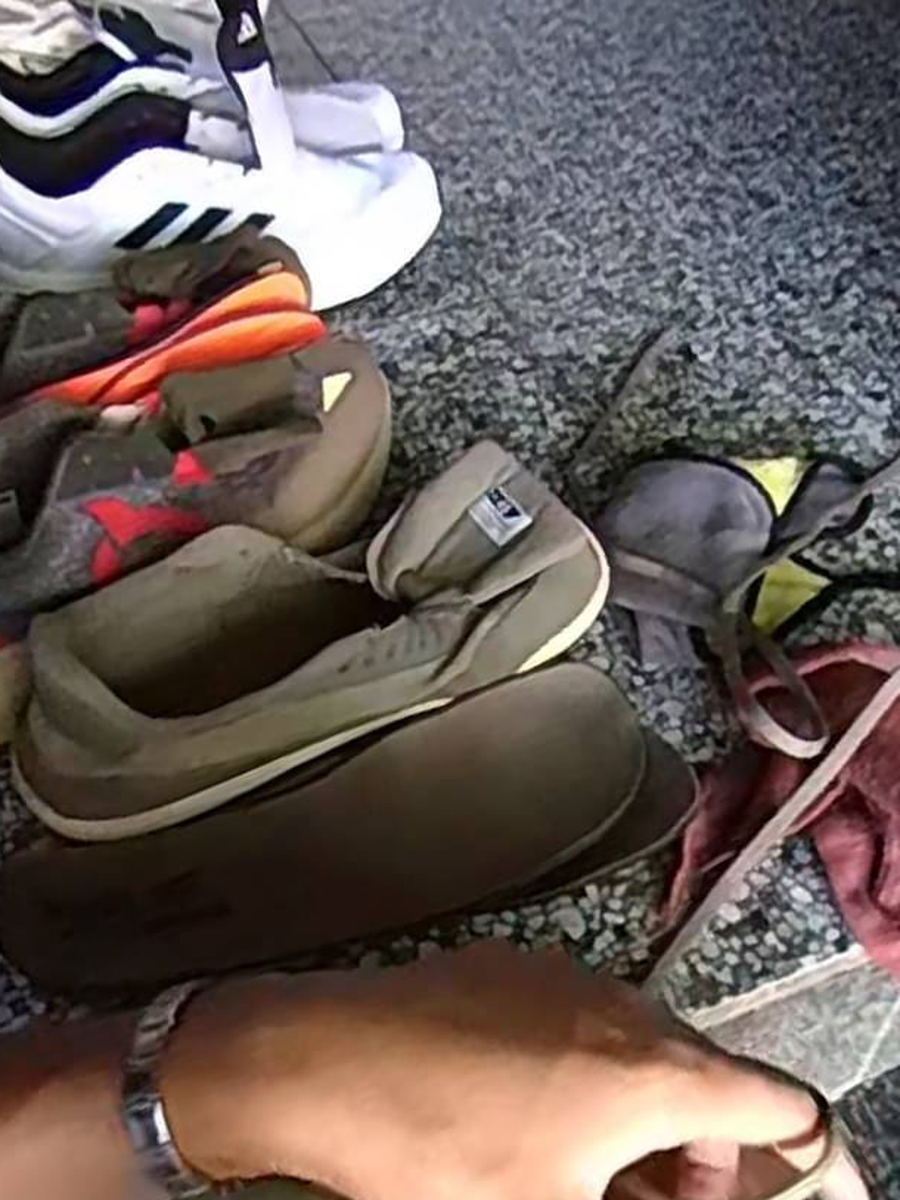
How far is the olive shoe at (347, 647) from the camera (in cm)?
53.2
